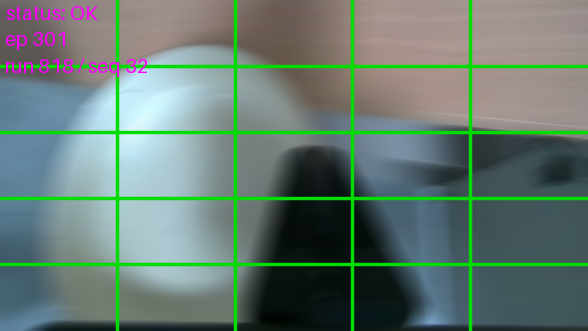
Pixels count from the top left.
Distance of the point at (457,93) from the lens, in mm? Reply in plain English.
It's about 200 mm away.
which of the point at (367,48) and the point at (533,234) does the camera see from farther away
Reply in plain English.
The point at (533,234) sits farther back.
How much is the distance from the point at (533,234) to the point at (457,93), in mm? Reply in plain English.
The distance is about 241 mm.
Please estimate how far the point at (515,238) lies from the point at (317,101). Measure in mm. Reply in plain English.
That's roughly 327 mm.
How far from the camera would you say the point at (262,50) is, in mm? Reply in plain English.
The point at (262,50) sits about 243 mm away.
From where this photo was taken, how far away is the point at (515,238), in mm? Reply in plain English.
Maybe 370 mm.
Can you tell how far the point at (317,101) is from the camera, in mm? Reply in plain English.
That's 221 mm.
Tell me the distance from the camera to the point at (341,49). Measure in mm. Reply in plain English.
228 mm, roughly.
